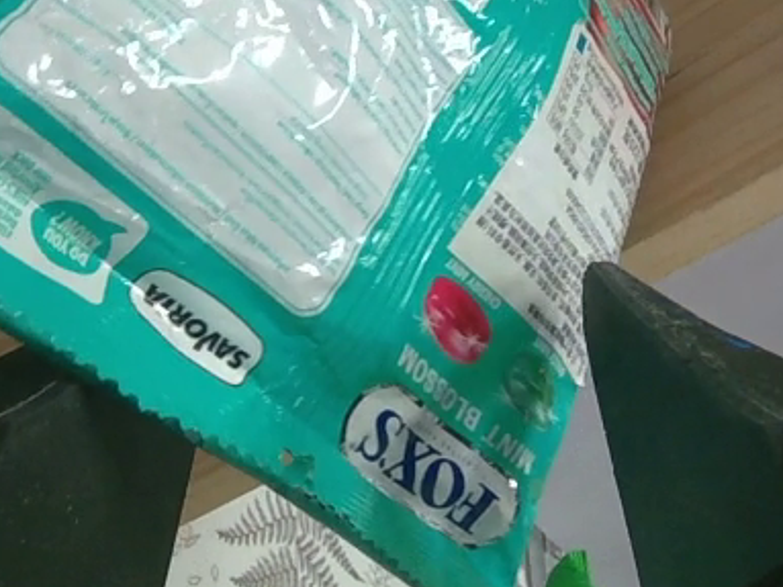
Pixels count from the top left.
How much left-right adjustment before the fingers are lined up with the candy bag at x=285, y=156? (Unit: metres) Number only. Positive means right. -0.015
